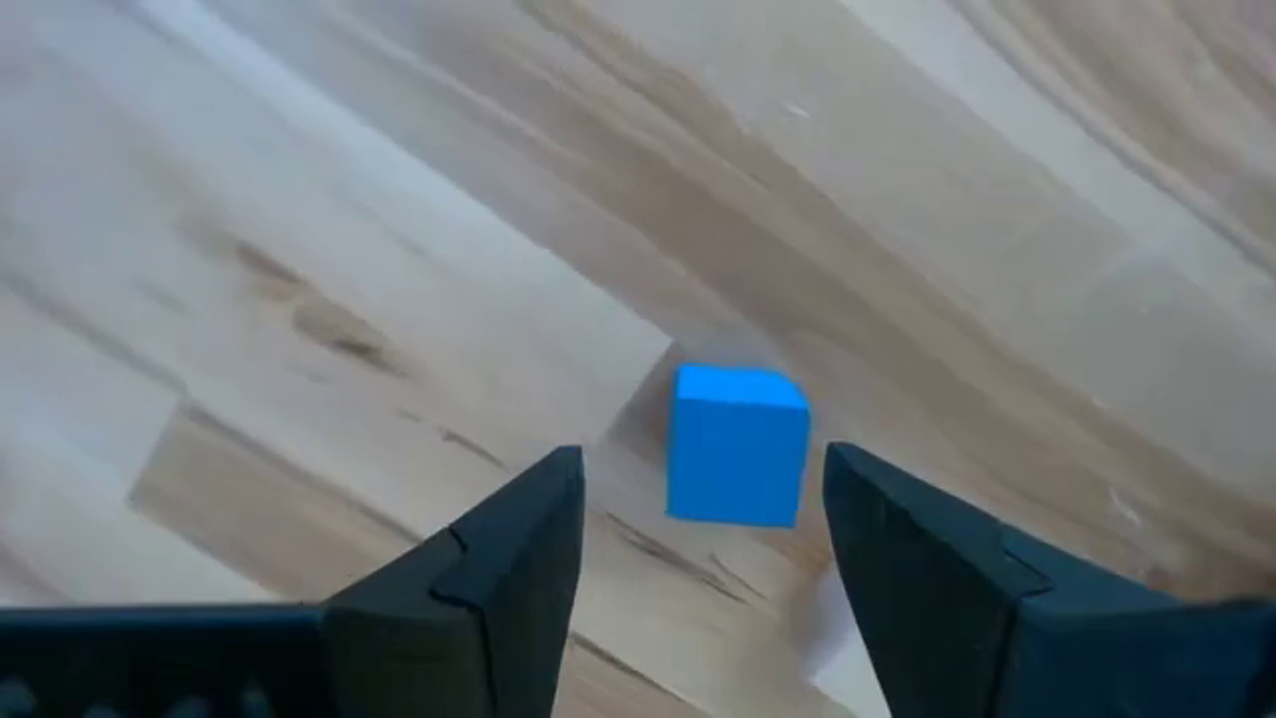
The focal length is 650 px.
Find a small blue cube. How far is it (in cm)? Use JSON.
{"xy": [742, 411], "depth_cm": 14.1}
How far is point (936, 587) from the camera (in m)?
0.072
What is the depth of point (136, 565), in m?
0.196
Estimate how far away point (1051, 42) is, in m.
0.152
